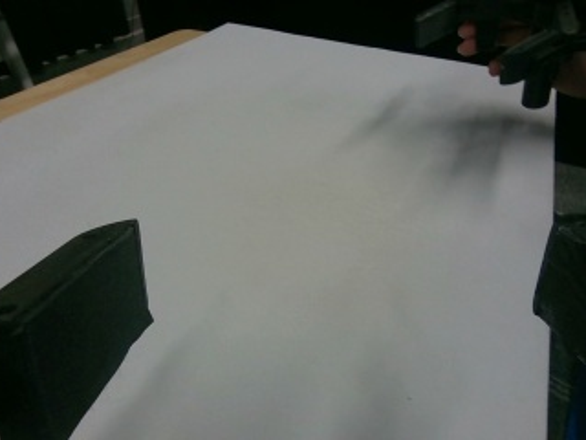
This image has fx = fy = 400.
| measured depth of pixel [301, 308] | 23.6cm |
| 3D dist pixel [26, 252] to pixel [275, 301] | 17.2cm |
| d_depth(pixel [409, 198], pixel [544, 409]) | 12.5cm |
| distance from camera to pixel [26, 252] | 26.8cm |
| range to pixel [200, 376] | 20.4cm |
| pixel [275, 301] camera distance | 23.9cm |
